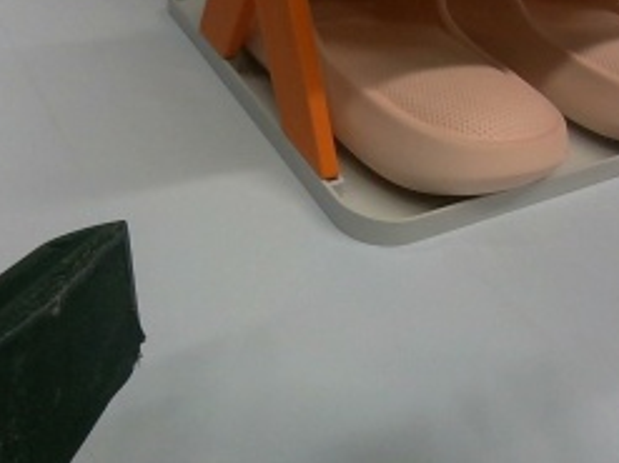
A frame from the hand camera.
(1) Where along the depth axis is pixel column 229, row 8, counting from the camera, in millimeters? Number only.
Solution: 245
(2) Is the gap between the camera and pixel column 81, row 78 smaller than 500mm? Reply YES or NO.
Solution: YES
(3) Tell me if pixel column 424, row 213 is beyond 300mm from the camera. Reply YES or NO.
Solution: NO
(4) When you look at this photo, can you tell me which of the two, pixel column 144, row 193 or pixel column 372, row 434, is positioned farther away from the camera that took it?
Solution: pixel column 144, row 193
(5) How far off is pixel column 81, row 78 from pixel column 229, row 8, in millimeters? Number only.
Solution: 85
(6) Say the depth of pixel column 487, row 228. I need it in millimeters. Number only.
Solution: 205
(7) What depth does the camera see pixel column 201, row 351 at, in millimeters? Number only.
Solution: 159
